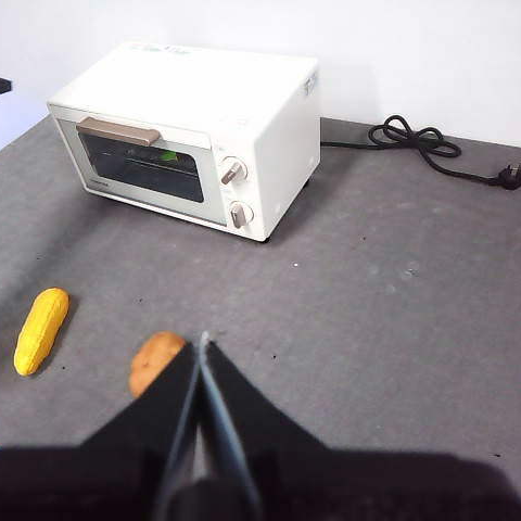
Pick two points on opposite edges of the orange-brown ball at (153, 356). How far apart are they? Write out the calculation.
Actual span ~ 8.5 cm
Endpoints: (128, 387), (174, 332)
Span in pixels = sqrt((174 - 128)**2 + (387 - 332)**2) = 72 px
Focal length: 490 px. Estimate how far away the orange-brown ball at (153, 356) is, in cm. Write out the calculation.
Distance = focal length * actual span / span in pixels = 490 * 8.5 / 72 = 57.8 cm
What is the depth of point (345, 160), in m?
0.85
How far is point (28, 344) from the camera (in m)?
0.64
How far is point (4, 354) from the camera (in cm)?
68.5
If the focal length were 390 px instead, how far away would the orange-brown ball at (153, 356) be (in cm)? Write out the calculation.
Distance = focal length * actual span / span in pixels = 390 * 8.5 / 72 = 46.0 cm
